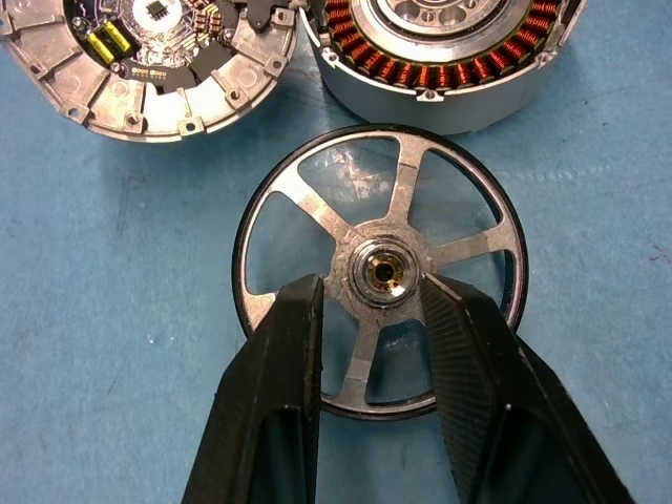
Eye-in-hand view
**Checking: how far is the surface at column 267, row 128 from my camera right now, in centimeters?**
The surface at column 267, row 128 appears at a camera distance of 16.3 cm.

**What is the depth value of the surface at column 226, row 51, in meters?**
The distance between the lens and the surface at column 226, row 51 is 0.135 m.

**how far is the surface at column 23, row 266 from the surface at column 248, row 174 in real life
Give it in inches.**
The segment joining the surface at column 248, row 174 and the surface at column 23, row 266 has a length of 4.0 in.

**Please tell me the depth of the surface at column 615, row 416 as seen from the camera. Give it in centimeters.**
The distance from the camera to the surface at column 615, row 416 is 12.1 cm.

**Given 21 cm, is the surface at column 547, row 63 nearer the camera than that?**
Yes.

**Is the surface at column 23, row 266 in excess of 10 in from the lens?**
No.

